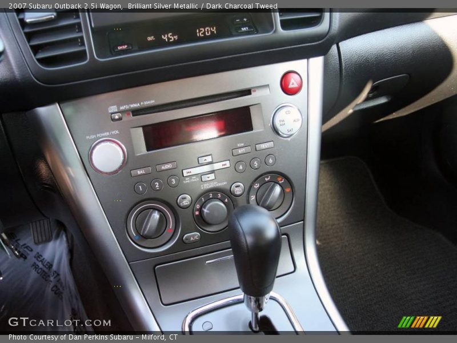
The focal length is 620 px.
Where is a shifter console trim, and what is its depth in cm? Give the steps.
Position in the image: (237, 300)
Endpoints: (185, 316), (293, 311)
Apparent size = sqrt((293 - 185)^2 + (316 - 311)^2) = 108 px
Actual size ≈ 11.0 cm
Distance from the camera = focal length * actual size / apparent size = 620 * 11.0 / 108 = 63.1 cm
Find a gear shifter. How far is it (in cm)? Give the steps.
Position in the image: (255, 255)
Endpoints: (252, 204), (258, 330)
Apparent size = sqrt((258 - 252)^2 + (330 - 204)^2) = 126 px
Actual size ≈ 10.9 cm
Distance from the camera = focal length * actual size / apparent size = 620 * 10.9 / 126 = 53.6 cm
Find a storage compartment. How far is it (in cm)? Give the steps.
Position in the image: (207, 274)
Endpoints: (157, 284), (291, 256)
Apparent size = sqrt((291 - 157)^2 + (284 - 256)^2) = 137 px
Actual size ≈ 14.3 cm
Distance from the camera = focal length * actual size / apparent size = 620 * 14.3 / 137 = 64.7 cm
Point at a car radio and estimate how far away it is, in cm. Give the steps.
Position in the image: (194, 154)
Endpoints: (91, 180), (305, 127)
Apparent size = sqrt((305 - 91)^2 + (180 - 127)^2) = 220 px
Actual size ≈ 22.1 cm
Distance from the camera = focal length * actual size / apparent size = 620 * 22.1 / 220 = 62.3 cm
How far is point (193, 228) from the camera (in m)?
0.632
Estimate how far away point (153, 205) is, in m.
0.617
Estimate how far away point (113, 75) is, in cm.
56.4
